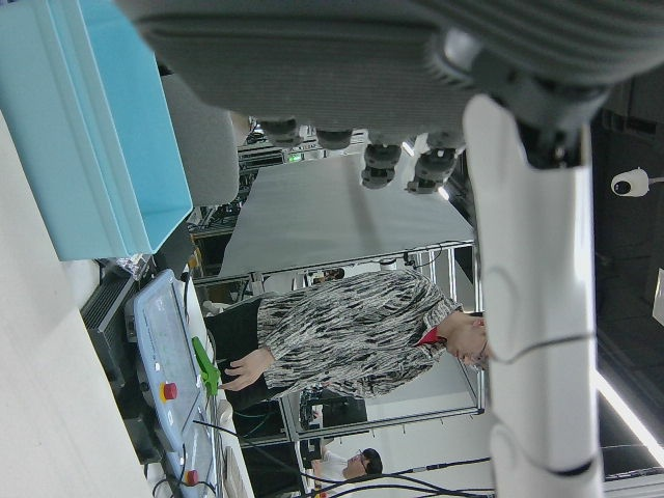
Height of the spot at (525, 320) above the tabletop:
42.0 centimetres.
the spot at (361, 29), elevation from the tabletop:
39.0 centimetres.
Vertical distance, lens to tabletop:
38.5 centimetres.
